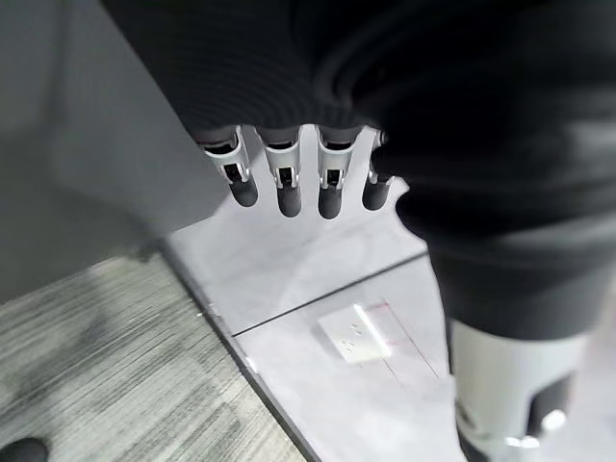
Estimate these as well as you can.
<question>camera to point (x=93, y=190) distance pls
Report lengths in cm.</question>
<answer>25.8 cm</answer>
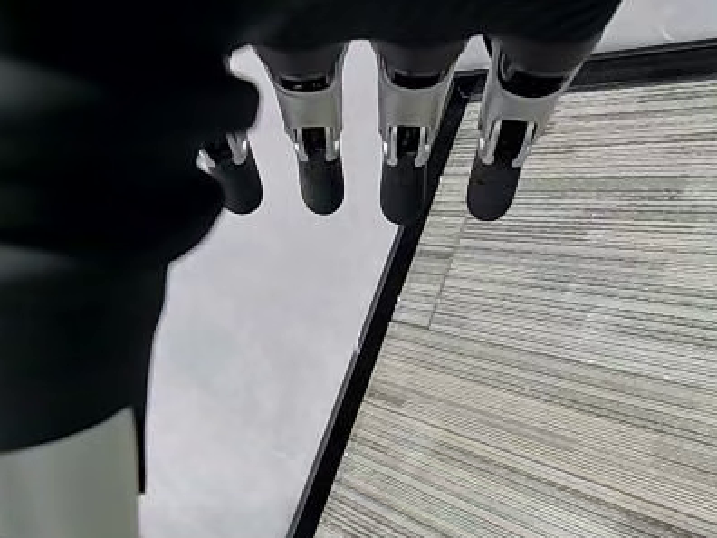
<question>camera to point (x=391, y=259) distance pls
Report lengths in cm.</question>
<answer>83.9 cm</answer>
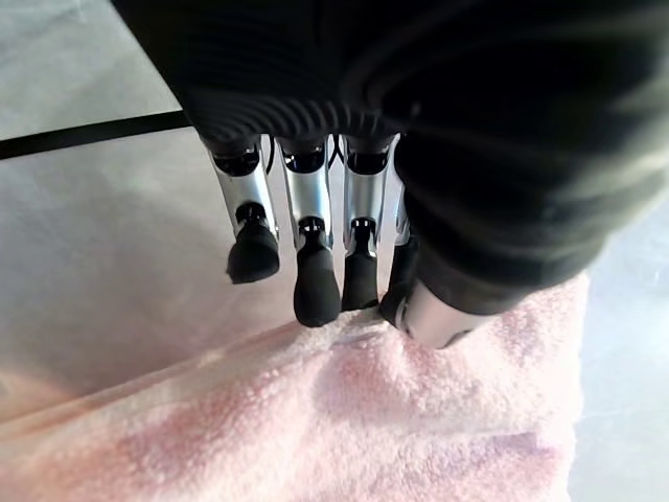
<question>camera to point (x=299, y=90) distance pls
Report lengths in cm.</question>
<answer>6.3 cm</answer>
